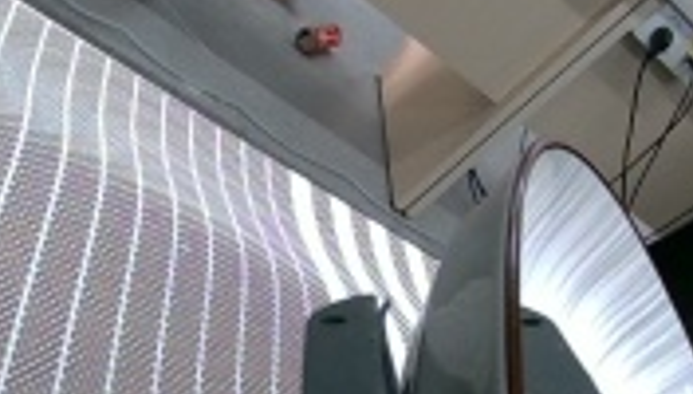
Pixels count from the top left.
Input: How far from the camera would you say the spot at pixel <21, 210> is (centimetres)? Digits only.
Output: 23.0
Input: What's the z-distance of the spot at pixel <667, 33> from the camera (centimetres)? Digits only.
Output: 159.7
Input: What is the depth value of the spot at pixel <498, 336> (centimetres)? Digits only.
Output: 8.3
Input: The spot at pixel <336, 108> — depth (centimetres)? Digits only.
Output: 202.6
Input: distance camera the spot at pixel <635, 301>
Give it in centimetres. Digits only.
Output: 18.6
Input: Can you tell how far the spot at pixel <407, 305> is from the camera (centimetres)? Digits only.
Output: 35.5
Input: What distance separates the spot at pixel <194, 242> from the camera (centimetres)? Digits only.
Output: 27.0
